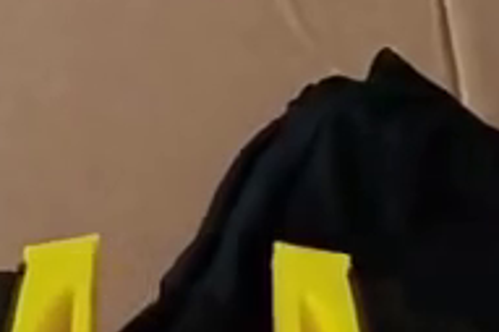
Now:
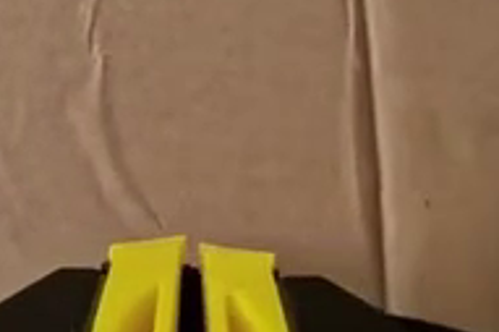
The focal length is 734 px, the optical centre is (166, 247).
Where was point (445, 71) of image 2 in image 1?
[488, 25]
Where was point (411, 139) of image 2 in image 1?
[470, 56]
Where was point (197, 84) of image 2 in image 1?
out of view
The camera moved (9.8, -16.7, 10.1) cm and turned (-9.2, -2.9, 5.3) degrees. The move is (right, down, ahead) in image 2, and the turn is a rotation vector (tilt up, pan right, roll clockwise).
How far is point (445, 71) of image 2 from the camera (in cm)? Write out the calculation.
Same point in image 1: (488, 25)
Lens distortion: too large to triangulate
Depth by eye ≈ 33.3 cm
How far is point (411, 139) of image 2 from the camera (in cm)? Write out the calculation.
Same point in image 1: (470, 56)
Lens distortion: too large to triangulate
Depth by eye ≈ 31.6 cm
